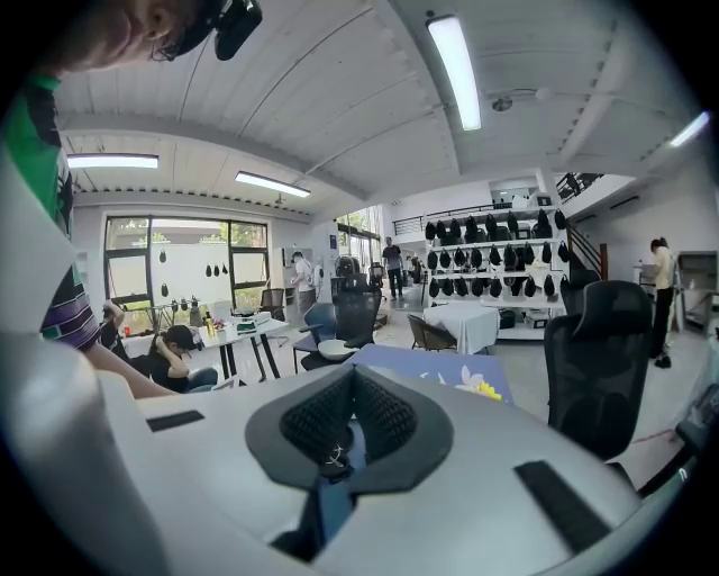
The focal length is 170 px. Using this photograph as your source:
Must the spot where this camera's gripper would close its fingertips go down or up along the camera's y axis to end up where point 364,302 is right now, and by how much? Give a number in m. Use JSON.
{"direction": "down", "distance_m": 0.111}

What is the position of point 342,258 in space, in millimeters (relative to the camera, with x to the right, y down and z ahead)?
(-489, -777, 5123)

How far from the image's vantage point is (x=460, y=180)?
242.0 centimetres

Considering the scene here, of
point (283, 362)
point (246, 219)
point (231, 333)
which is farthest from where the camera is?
point (246, 219)

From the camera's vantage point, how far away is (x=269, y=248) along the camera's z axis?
390.8cm

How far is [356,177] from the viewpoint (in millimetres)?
2784

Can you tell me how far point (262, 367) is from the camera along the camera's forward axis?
1820 mm

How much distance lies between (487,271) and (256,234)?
473.9cm

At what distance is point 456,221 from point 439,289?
1015 millimetres

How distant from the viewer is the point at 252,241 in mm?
3663

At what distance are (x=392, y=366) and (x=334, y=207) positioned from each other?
4043mm

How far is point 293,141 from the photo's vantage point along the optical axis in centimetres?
169.9

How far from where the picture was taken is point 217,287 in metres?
3.06

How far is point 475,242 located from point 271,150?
9.943ft

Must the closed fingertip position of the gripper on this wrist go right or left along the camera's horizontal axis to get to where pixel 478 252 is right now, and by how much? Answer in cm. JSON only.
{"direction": "right", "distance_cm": 159.4}

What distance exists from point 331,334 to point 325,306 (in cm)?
35.8

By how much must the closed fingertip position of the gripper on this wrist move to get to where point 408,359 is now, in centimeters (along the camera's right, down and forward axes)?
(22.1, 27.1, 56.7)

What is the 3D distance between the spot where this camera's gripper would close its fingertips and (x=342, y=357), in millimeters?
1332

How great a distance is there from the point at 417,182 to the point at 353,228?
8.226 ft

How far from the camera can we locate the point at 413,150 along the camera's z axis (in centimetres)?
202.6

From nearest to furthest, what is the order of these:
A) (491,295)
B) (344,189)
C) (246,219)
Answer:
(491,295) < (344,189) < (246,219)

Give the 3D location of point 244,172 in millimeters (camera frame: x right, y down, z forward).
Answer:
(-1460, -1425, 1710)

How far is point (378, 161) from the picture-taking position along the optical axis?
7.654 feet

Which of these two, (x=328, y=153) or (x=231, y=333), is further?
(x=328, y=153)

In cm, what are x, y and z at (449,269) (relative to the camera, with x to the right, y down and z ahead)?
(138.7, -21.5, 237.9)

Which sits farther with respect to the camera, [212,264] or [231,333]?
[212,264]

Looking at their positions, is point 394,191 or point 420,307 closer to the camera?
point 394,191
